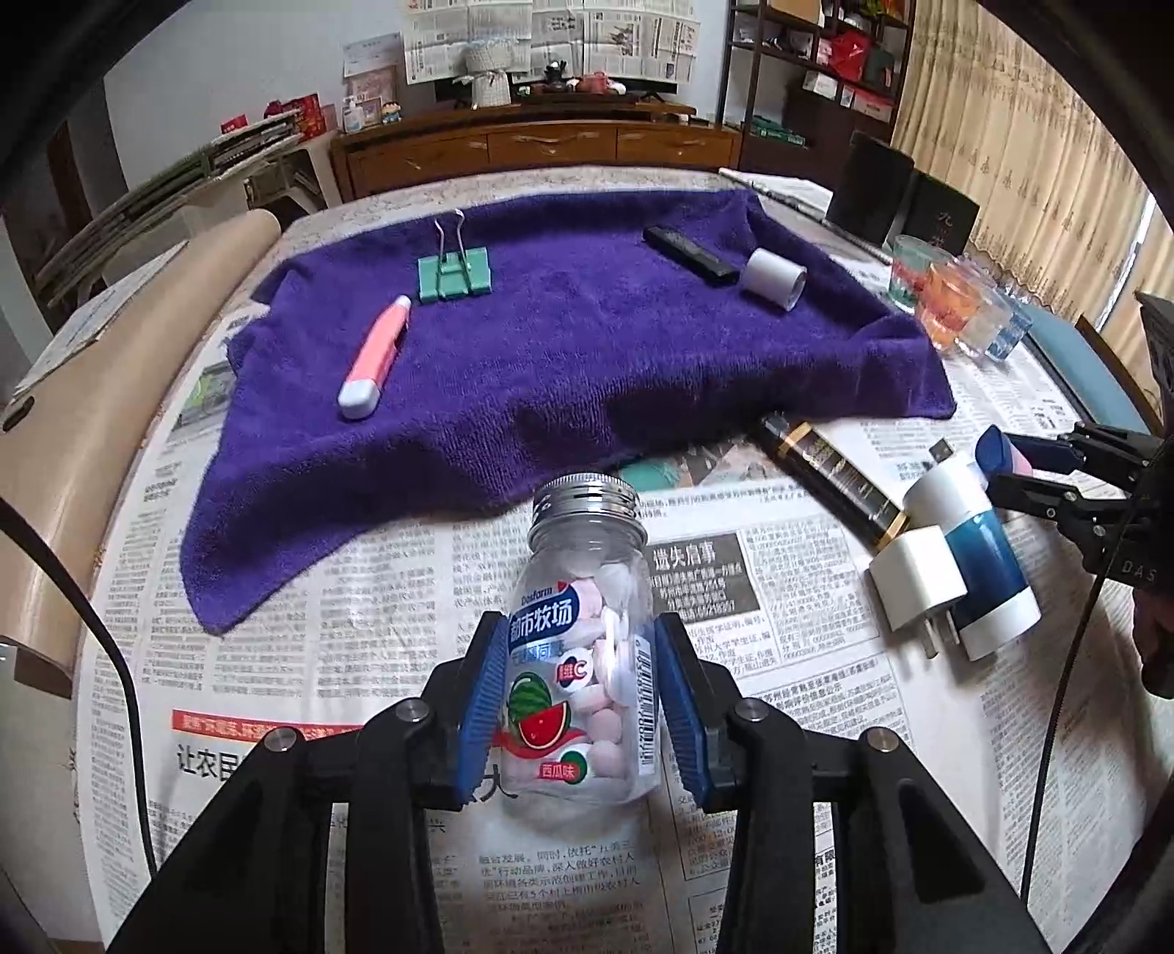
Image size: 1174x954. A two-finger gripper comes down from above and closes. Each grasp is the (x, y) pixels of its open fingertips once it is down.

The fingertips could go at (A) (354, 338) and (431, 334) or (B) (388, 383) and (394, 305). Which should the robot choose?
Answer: A

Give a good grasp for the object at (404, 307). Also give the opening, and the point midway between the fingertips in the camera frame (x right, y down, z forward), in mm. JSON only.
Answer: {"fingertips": [[349, 358], [417, 349]], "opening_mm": 37, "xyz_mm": [-97, -77, 197]}

